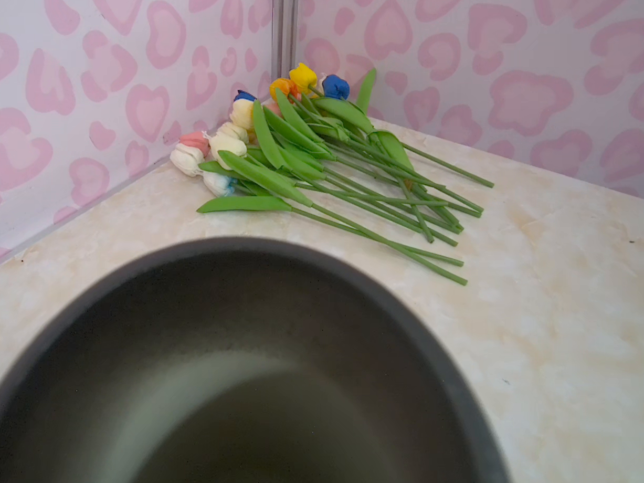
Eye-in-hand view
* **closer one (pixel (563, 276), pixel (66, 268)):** pixel (66, 268)
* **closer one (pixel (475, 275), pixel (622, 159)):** pixel (475, 275)
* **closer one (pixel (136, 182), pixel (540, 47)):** pixel (136, 182)
